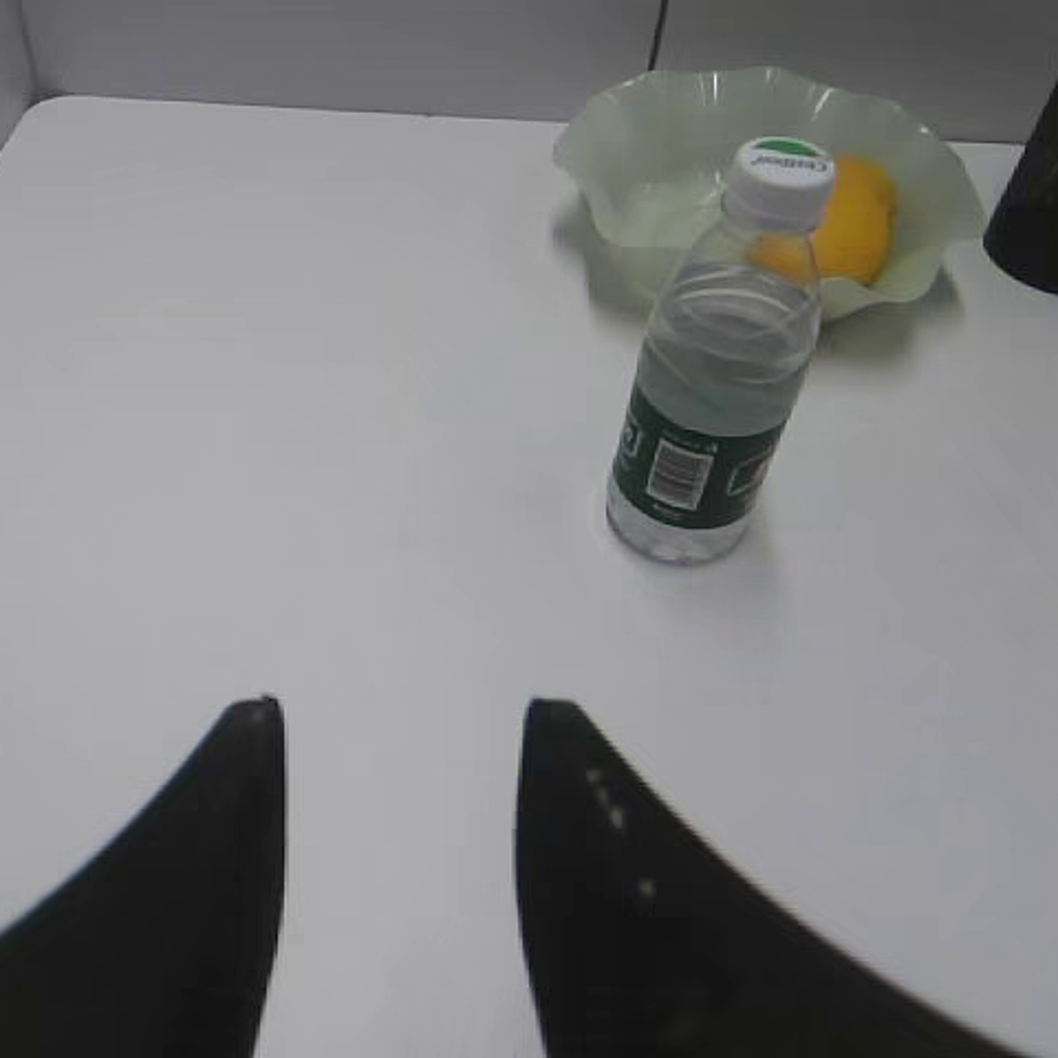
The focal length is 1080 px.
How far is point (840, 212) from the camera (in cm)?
53.9
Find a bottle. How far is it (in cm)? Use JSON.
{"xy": [735, 325], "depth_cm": 37.2}
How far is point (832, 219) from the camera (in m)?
0.535
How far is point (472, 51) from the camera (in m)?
0.676
